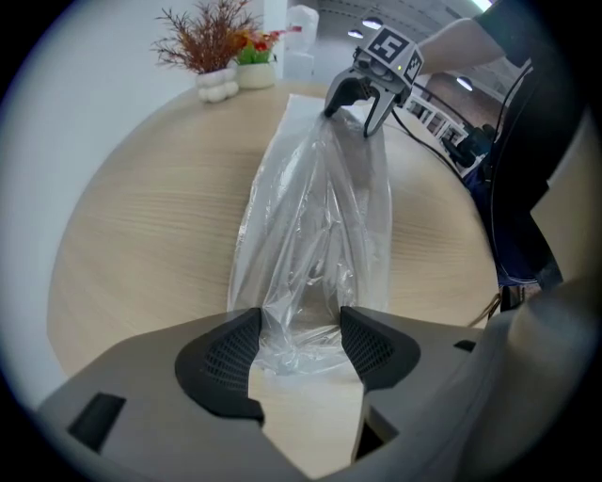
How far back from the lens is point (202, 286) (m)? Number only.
0.106
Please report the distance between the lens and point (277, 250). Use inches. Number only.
4.8
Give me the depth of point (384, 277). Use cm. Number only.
12.2
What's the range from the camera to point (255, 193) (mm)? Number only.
145
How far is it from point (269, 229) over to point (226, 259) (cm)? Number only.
4.7
